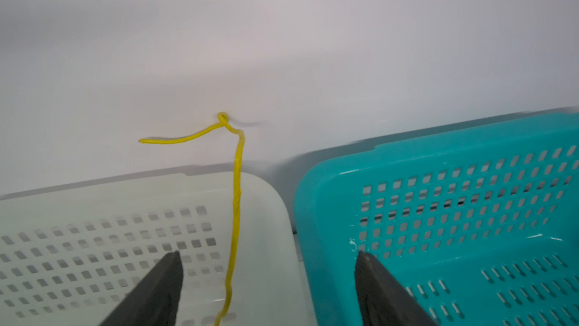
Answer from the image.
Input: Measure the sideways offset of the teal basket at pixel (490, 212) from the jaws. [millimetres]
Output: 172 millimetres right, approximately.
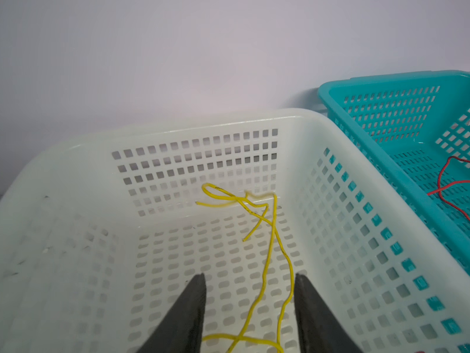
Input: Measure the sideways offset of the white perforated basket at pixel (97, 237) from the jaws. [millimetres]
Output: 139 millimetres left, approximately.
